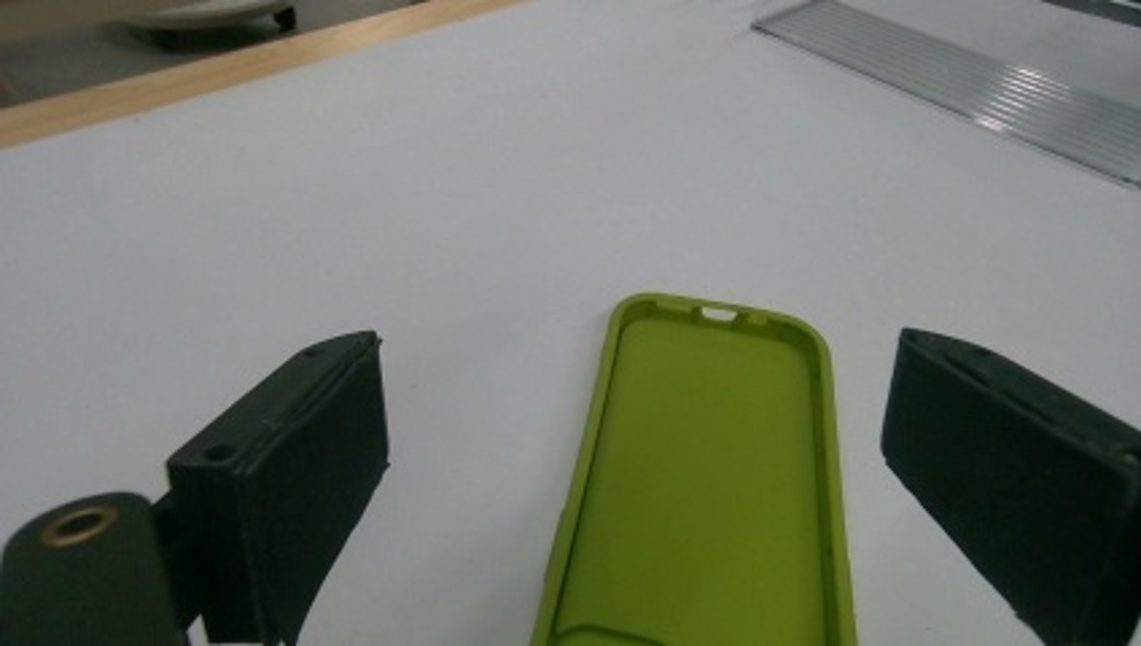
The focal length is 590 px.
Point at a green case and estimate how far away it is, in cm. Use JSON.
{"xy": [698, 555], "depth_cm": 16.0}
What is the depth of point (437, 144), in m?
0.30
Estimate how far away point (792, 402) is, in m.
0.20
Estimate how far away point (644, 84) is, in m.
0.35
